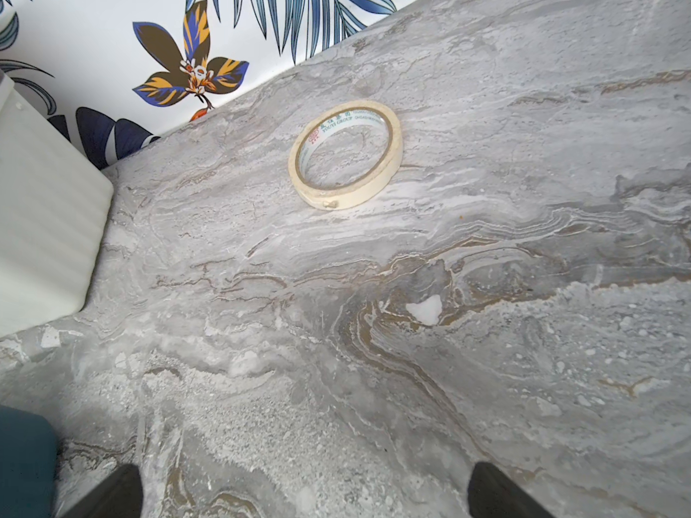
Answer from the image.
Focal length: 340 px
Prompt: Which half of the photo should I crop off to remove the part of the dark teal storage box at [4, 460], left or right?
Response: left

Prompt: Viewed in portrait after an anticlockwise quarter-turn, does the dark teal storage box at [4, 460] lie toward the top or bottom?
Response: bottom

